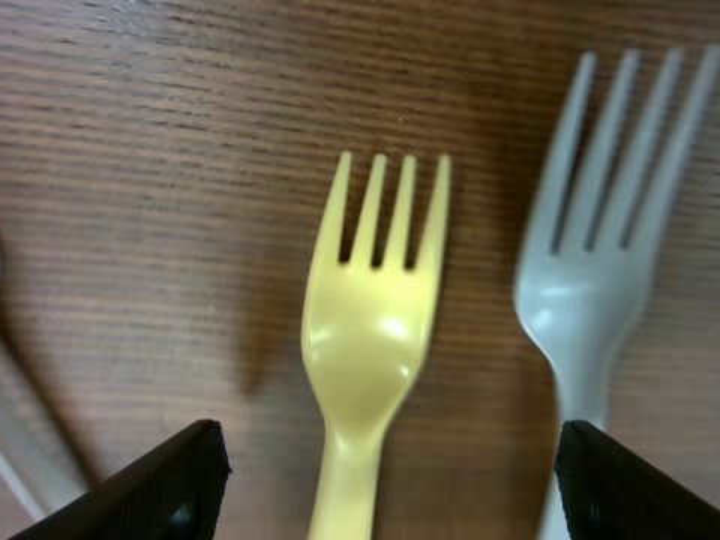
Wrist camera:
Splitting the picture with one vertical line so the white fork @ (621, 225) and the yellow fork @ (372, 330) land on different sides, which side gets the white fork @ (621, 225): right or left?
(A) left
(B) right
B
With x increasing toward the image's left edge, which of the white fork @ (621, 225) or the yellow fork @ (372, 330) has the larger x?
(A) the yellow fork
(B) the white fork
A
